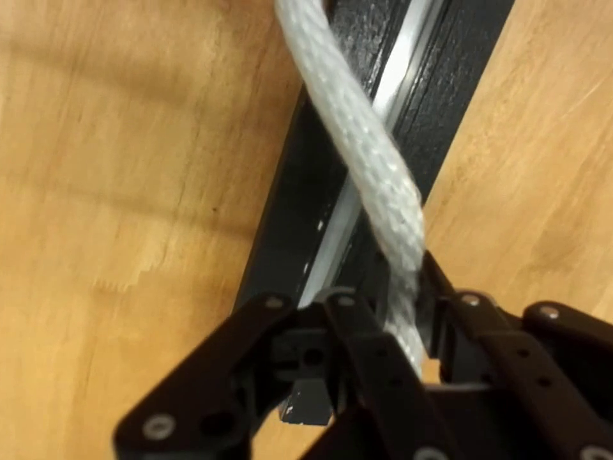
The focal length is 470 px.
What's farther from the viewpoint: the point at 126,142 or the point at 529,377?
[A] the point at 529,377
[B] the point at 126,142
[B]
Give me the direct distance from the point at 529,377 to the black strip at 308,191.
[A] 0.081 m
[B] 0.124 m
[B]
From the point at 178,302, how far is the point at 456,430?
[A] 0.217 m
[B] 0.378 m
[A]
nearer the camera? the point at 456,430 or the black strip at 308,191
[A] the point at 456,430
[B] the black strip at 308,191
[A]
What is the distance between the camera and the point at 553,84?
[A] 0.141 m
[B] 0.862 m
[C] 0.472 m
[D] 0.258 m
[D]
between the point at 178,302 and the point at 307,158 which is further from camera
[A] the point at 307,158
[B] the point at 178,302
[B]
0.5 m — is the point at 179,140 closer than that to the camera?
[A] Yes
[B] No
[A]
